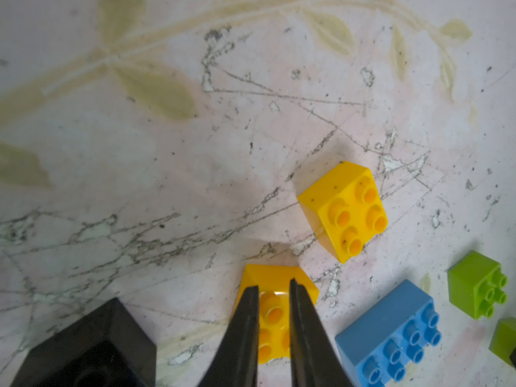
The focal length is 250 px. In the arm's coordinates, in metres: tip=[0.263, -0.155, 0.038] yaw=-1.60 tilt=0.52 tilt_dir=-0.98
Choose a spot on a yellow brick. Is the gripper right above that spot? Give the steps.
Yellow brick: at (342, 205)
Going straight down, the gripper lands at: (268, 290)
Error right in the picture ≈ 0.033 m
Error up in the picture ≈ 0.031 m
Picture right, in the arm's axes = (cos(yaw), sin(yaw)) = (cos(-1.60), sin(-1.60)) = (-0.029, -1.000)
Picture up, in the arm's axes = (-sin(yaw), cos(yaw)) = (1.000, -0.029)
Move = error right × picture right + error up × picture up = 0.033 × (-0.029, -1.000) + 0.031 × (1.000, -0.029) = (0.030, -0.034) m
New position = tip + move = (0.263, -0.155) + (0.030, -0.034) = (0.293, -0.189) m
Length of the move = √(0.030² + (-0.034)²) = 0.045 m
Lined up (within 0.02 m)? 0.045 ≥ 0.02, so no
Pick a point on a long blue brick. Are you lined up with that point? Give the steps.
Long blue brick: at (386, 338)
Going straight down, the gripper lands at: (268, 290)
Error right in the picture ≈ 0.075 m
Error up in the picture ≈ -0.053 m
Picture right, in the arm's axes = (cos(yaw), sin(yaw)) = (cos(-1.60), sin(-1.60)) = (-0.029, -1.000)
Picture up, in the arm's axes = (-sin(yaw), cos(yaw)) = (1.000, -0.029)
Move = error right × picture right + error up × picture up = 0.075 × (-0.029, -1.000) + (-0.053) × (1.000, -0.029) = (-0.055, -0.073) m
New position = tip + move = (0.263, -0.155) + (-0.055, -0.073) = (0.208, -0.228) m
Length of the move = √((-0.055)² + (-0.073)²) = 0.091 m
Lined up (within 0.02 m)? 0.091 ≥ 0.02, so no
